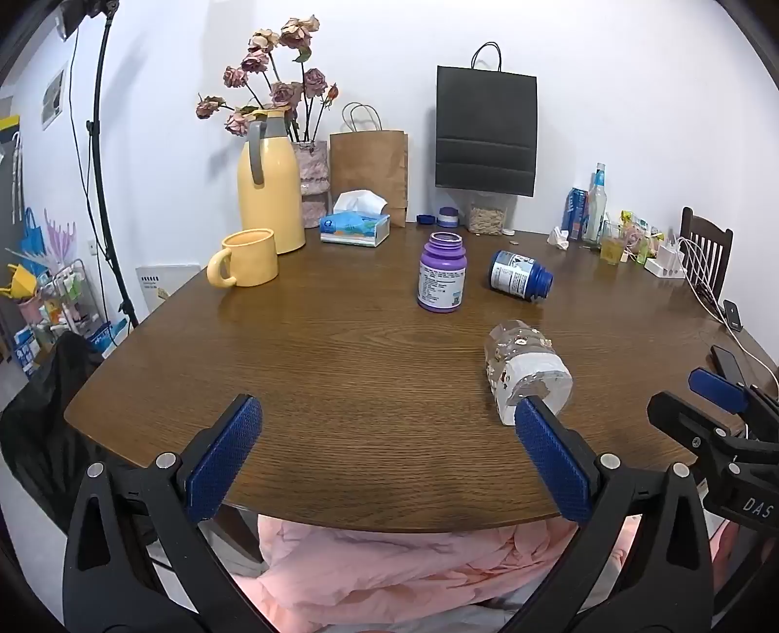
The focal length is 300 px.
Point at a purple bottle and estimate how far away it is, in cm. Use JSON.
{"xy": [442, 262], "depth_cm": 37.0}
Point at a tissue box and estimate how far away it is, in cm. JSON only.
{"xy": [350, 227], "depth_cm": 61.5}
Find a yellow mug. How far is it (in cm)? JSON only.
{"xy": [252, 264], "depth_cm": 45.2}
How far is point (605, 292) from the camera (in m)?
0.483
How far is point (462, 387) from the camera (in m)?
0.285
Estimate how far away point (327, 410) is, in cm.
25.7
